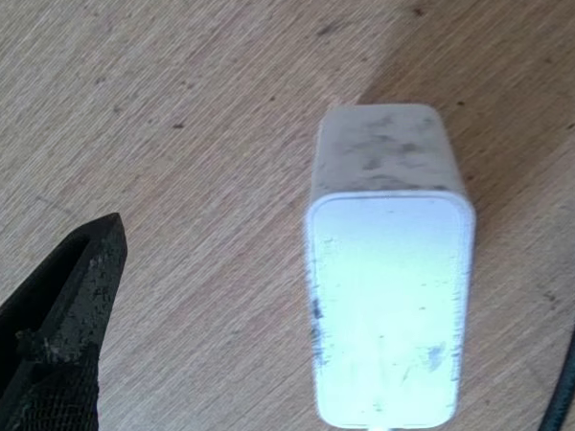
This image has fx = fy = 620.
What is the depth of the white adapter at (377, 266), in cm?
9.1
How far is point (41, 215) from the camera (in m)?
0.167
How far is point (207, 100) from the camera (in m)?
0.154
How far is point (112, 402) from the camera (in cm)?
17.8
